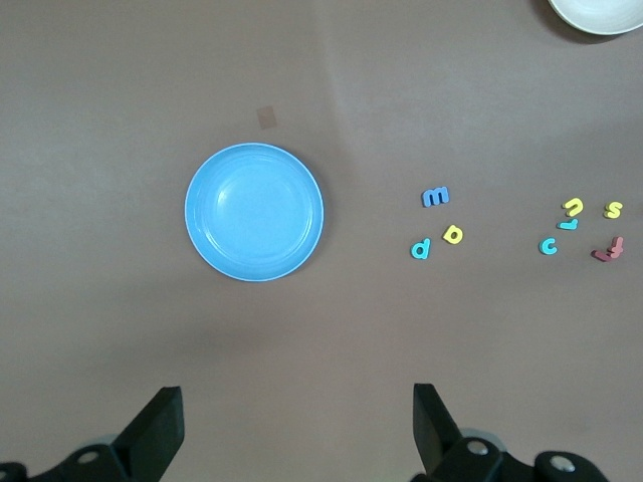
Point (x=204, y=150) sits 56.2 centimetres from the camera.
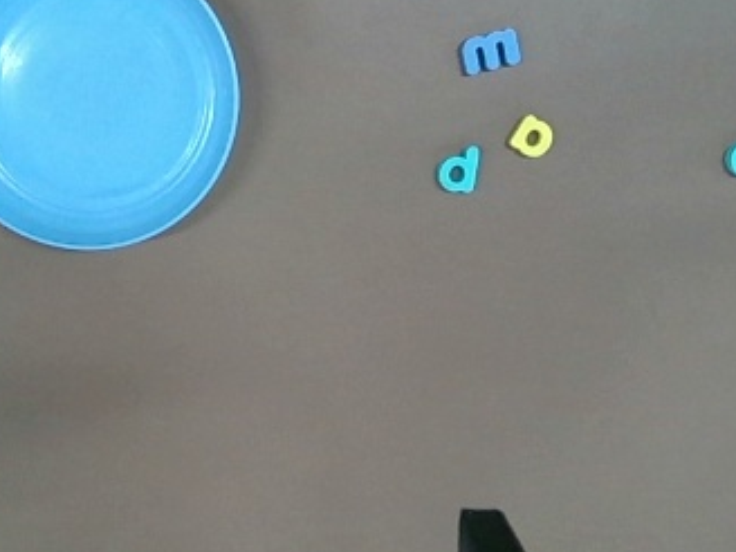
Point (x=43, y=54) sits 53.0 centimetres from the camera.
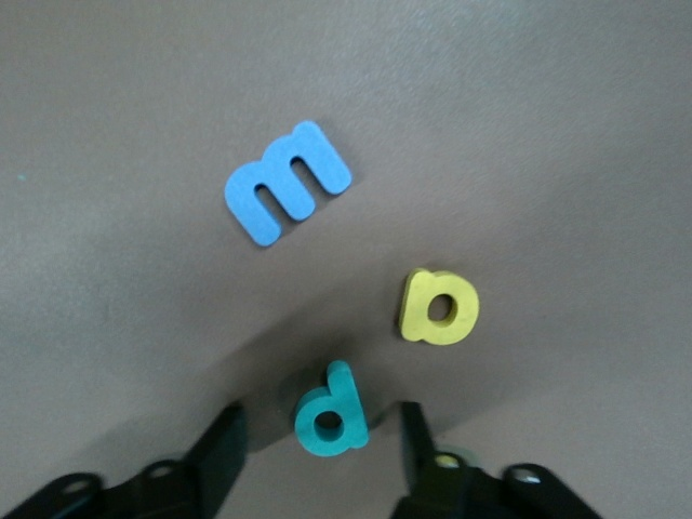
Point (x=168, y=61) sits 12.3 centimetres from the camera.
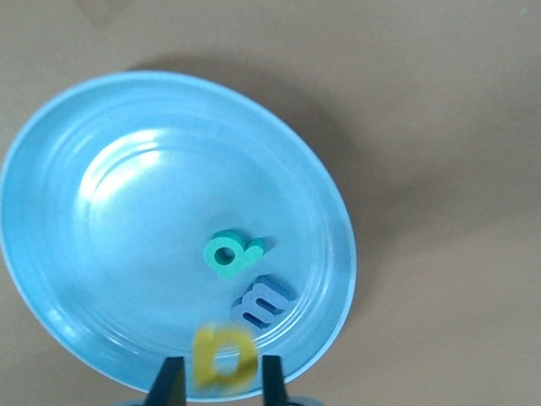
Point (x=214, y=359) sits 14.9 centimetres from the camera.
